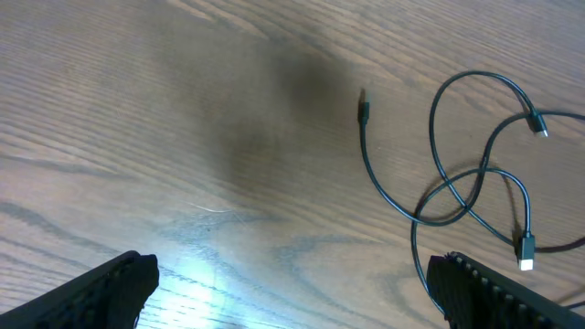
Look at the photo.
**What's the z-distance of pixel column 449, row 238 from the camera? Use a full sentence.**
The depth of pixel column 449, row 238 is 32.1 centimeters.

**What's the depth to pixel column 19, row 260? Use a full sentence.**
From the lens, pixel column 19, row 260 is about 25.3 centimeters away.

**Could you estimate how far pixel column 395, row 314 is from the camera? Use a full sentence.**
The camera sees pixel column 395, row 314 at a depth of 29.8 centimeters.

**Report the depth value at pixel column 396, row 232. Use a full sentence.**
The distance from the camera to pixel column 396, row 232 is 31.2 centimeters.

**I want to know how far pixel column 19, row 260 is from pixel column 366, row 197. Use a full sentence.**
The distance of pixel column 19, row 260 from pixel column 366, row 197 is about 32.1 centimeters.

**How far away from the viewer does pixel column 366, row 197 sit? Use a full sentence.**
The camera depth at pixel column 366, row 197 is 31.3 centimeters.

**What's the range from the camera to pixel column 493, row 220? Use a full sentence.**
Pixel column 493, row 220 appears at a camera distance of 33.3 centimeters.

**How far off is pixel column 386, row 248 from whoever took this picture? Use a full sentence.**
Pixel column 386, row 248 lies at roughly 30.8 centimeters from the camera.

